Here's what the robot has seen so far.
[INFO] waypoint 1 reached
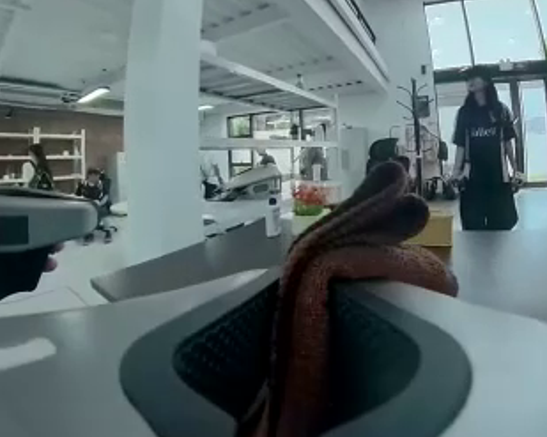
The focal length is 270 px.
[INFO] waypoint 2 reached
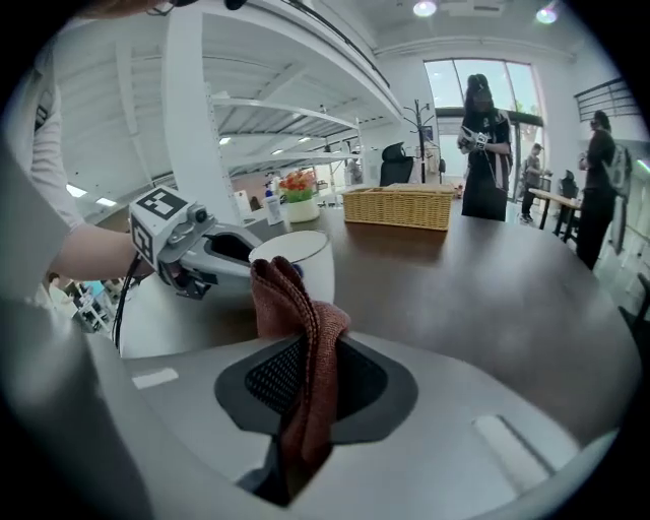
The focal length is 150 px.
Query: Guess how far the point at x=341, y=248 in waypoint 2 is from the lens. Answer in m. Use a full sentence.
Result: Looking through the camera, the point at x=341, y=248 in waypoint 2 is about 0.33 meters away.
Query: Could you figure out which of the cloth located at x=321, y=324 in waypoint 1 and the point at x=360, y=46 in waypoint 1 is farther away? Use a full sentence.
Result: Between the cloth located at x=321, y=324 in waypoint 1 and the point at x=360, y=46 in waypoint 1, the more distant from the lens is the point at x=360, y=46 in waypoint 1.
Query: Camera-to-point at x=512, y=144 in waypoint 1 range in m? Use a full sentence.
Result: From where the picture was taken, the point at x=512, y=144 in waypoint 1 is about 1.26 meters away.
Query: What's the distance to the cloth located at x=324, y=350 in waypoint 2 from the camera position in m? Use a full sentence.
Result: The cloth located at x=324, y=350 in waypoint 2 has a depth from the camera of 0.09 meters.
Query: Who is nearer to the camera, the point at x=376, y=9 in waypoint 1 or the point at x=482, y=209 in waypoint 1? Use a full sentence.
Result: When the point at x=376, y=9 in waypoint 1 and the point at x=482, y=209 in waypoint 1 are compared by distance to the camera, the closer is the point at x=482, y=209 in waypoint 1.
